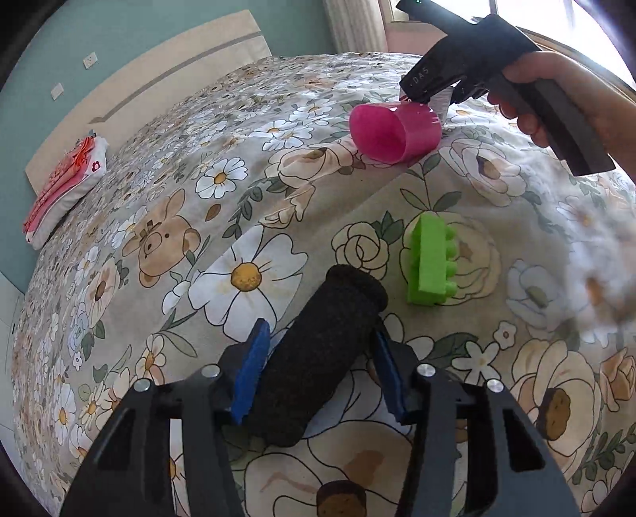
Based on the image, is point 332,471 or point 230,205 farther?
point 230,205

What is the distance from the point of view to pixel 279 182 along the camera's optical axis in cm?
20.6

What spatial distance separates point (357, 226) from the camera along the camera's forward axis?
14.9 cm

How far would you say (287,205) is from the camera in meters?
0.18

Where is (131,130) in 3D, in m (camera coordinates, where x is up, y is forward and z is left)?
(0.775, 0.922, 1.093)

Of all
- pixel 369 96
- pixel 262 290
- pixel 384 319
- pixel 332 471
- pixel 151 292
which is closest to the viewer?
pixel 332 471

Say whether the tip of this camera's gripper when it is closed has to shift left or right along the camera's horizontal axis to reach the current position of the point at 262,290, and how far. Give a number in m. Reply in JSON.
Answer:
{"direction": "left", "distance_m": 0.035}

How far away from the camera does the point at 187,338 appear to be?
0.432ft

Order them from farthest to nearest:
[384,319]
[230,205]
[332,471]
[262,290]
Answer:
[230,205], [262,290], [384,319], [332,471]

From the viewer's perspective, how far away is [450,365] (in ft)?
0.32

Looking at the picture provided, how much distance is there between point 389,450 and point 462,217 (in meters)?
0.14

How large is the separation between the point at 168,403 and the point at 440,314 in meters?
0.12

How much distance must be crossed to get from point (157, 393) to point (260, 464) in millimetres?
60

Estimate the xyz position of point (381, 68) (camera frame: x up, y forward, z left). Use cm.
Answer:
(48.2, 44.1, -15.0)

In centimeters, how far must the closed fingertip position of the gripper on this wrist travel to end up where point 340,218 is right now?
7.3

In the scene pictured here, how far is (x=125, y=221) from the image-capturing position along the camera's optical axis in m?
0.29

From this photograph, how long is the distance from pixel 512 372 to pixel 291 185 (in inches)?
8.10

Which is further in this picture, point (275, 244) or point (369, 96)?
point (369, 96)

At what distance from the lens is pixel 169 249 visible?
0.639ft

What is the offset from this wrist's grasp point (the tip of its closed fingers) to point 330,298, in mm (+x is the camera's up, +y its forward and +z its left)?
(19, -19, -5)

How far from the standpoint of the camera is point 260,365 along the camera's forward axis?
100mm

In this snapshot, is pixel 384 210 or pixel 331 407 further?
pixel 384 210

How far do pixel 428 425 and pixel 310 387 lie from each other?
5.5 cm

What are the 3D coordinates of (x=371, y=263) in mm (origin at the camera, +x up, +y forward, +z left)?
(1, 134, -28)

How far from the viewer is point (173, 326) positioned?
138 mm

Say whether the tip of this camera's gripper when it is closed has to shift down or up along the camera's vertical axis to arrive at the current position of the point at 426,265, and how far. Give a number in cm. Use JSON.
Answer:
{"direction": "up", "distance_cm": 3.5}
